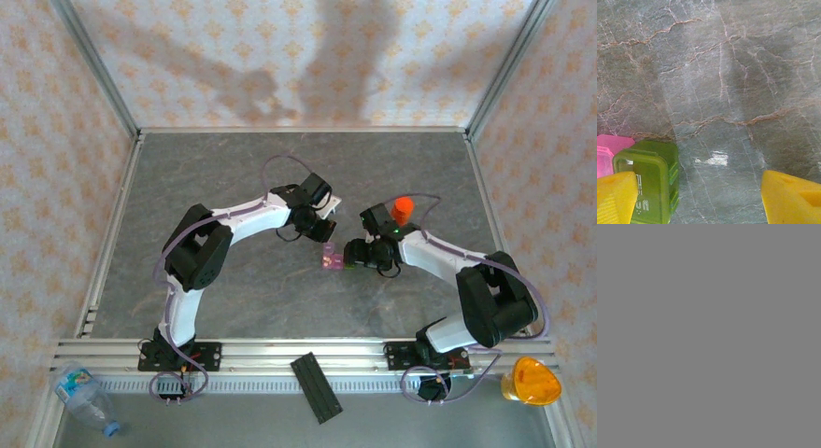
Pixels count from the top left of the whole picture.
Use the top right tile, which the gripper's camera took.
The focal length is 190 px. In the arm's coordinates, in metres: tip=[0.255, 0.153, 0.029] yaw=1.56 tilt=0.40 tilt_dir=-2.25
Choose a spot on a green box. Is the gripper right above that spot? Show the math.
Green box: at (650, 182)
Where the gripper would land: (707, 164)
Gap right in the image ≈ -0.021 m
Gap up in the image ≈ 0.001 m
Image right, in the arm's axes = (cos(yaw), sin(yaw)) = (cos(1.56), sin(1.56)) = (0.011, 1.000)
Image up, in the arm's axes = (-sin(yaw), cos(yaw)) = (-1.000, 0.011)
Move = gap right × image right + gap up × image up = -0.021 × (0.011, 1.000) + 0.001 × (-1.000, 0.011) = (-0.001, -0.021) m
Goal = tip + move = (0.255, 0.153) + (-0.001, -0.021) = (0.254, 0.132) m
Distance to move = √((-0.001)² + (-0.021)²) = 0.021 m
Lined up (within 0.02 m)? 0.021 ≥ 0.02, so no
